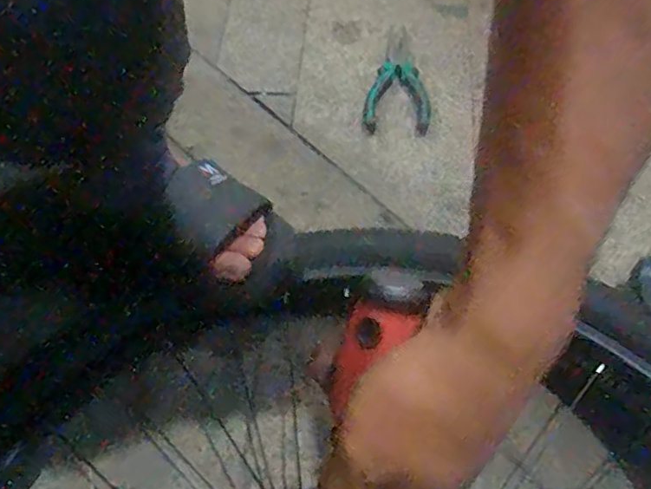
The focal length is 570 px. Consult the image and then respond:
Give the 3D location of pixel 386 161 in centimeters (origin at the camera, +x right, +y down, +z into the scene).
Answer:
(6.4, -8.8, 60.6)

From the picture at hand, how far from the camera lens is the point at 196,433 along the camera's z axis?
1.572 ft

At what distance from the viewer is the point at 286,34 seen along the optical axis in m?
0.706

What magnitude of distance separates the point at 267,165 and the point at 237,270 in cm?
16.2

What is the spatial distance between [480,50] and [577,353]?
393 mm

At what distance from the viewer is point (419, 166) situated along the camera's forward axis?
601 millimetres

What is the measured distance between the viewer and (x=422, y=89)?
2.096 ft

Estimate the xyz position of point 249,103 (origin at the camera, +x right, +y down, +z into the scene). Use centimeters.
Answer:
(-8.7, -16.0, 65.3)

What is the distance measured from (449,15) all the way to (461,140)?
0.666ft

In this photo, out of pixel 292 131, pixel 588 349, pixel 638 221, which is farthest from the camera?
pixel 292 131

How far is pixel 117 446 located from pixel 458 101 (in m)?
0.491

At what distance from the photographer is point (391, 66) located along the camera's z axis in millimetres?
652

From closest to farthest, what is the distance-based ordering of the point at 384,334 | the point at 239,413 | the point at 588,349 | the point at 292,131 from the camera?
1. the point at 384,334
2. the point at 588,349
3. the point at 239,413
4. the point at 292,131

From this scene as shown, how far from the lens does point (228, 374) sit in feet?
1.623

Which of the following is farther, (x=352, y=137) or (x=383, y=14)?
(x=383, y=14)

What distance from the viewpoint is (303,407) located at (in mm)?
484

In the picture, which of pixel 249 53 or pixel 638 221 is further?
pixel 249 53

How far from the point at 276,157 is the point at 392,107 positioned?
0.462ft

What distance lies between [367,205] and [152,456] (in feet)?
1.011

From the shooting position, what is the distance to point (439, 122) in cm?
62.4

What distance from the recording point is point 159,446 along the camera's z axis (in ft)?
1.560

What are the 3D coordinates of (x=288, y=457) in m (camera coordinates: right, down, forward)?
(-0.031, 0.176, 0.467)

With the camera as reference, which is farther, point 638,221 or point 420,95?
point 420,95
